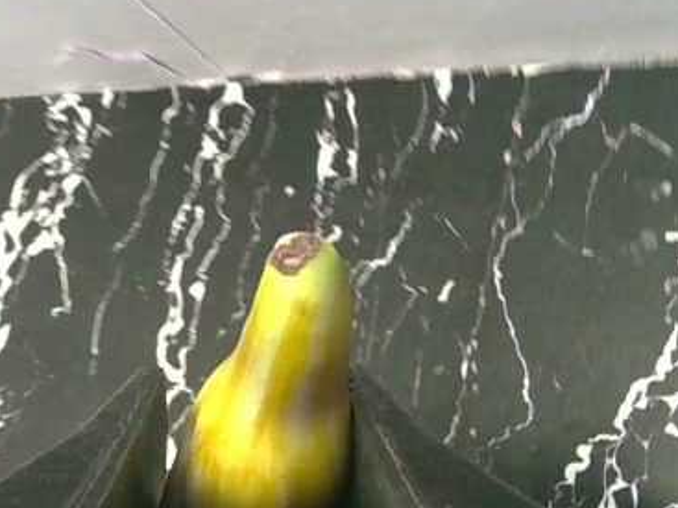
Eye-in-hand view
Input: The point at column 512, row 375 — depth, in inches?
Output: 10.9 inches.
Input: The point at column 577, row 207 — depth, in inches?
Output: 11.2 inches.
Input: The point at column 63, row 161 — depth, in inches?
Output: 16.5 inches.
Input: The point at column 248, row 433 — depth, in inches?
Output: 4.1 inches.
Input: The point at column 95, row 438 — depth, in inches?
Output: 4.0 inches.
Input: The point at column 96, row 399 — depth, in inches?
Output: 14.0 inches.
